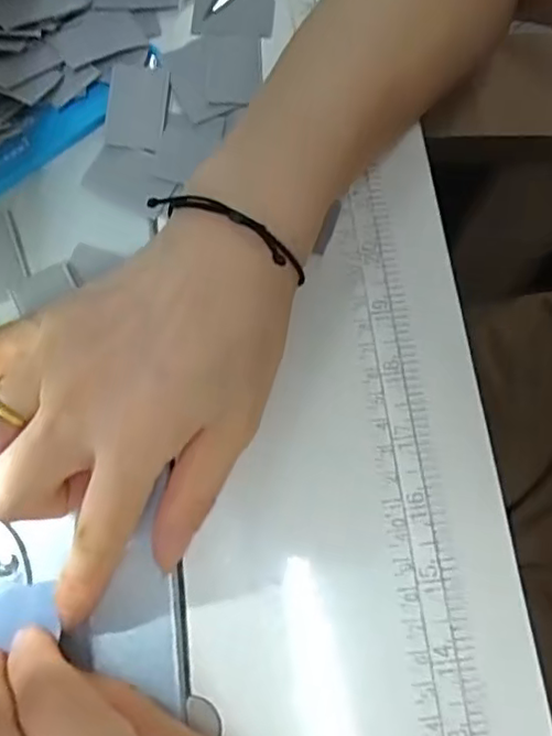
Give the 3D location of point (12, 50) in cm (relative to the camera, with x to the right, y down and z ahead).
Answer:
(-11.3, -13.7, 27.5)

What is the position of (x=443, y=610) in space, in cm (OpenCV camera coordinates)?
(6.0, 8.6, 23.8)

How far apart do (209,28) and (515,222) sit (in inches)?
18.01

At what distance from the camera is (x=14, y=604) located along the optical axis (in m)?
0.24

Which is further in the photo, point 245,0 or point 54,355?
point 245,0

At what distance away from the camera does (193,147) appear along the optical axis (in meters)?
0.28

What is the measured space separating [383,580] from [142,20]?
26.5 centimetres

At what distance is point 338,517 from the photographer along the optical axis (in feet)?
0.81

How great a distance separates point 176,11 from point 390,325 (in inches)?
7.19

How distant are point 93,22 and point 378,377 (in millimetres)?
209

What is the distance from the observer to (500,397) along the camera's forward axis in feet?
1.50

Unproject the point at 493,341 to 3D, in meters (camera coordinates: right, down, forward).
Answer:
(0.156, -0.020, 0.463)

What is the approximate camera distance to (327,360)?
0.26 m

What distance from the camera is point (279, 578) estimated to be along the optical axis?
0.24 m

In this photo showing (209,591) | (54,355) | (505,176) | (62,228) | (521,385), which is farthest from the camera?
(505,176)

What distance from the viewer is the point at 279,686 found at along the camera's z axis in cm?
23.4

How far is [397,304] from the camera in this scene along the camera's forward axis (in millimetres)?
266

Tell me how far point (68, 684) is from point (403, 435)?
139 mm

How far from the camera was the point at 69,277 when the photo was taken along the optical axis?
272mm

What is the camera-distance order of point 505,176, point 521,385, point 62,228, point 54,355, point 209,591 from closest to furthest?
point 54,355 < point 209,591 < point 62,228 < point 521,385 < point 505,176

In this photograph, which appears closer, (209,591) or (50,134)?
(209,591)

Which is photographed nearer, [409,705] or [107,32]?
[409,705]

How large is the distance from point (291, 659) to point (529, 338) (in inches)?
12.24
